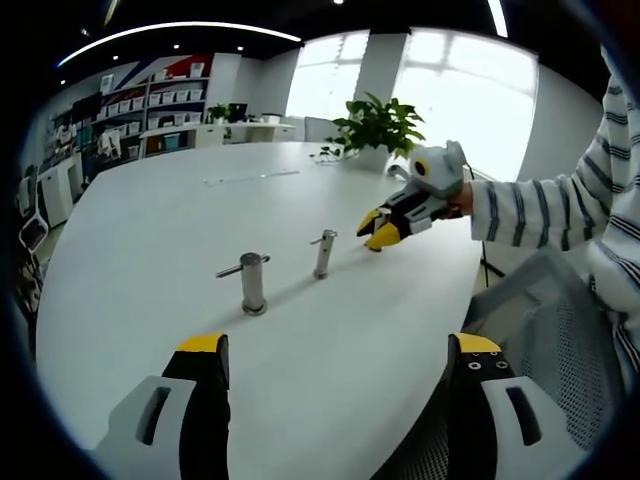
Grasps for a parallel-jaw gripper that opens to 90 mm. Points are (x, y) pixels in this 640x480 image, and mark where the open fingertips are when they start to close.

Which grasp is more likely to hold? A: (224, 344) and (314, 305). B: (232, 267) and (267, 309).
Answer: B

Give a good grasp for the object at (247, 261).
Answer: [[203, 299], [285, 274]]

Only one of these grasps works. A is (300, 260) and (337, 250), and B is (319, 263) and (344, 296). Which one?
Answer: A

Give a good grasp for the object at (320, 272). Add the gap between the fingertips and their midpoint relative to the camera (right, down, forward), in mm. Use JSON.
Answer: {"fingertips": [[288, 257], [349, 253]], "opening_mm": 75, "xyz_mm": [-16, 14, 244]}

